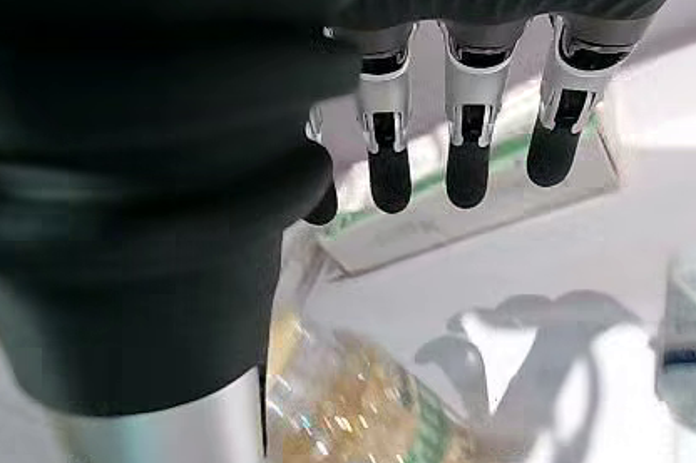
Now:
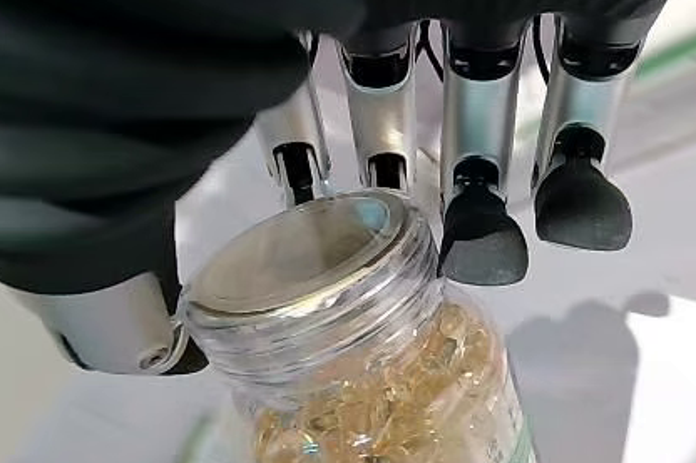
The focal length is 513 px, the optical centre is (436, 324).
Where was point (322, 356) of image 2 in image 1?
moved
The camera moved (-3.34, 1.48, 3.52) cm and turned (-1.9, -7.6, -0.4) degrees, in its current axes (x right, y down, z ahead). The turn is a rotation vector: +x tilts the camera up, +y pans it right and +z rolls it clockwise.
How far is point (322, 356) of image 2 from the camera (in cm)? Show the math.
Same point in image 1: it moved, so can't triangulate
Depth by eye ~ 7.3 cm
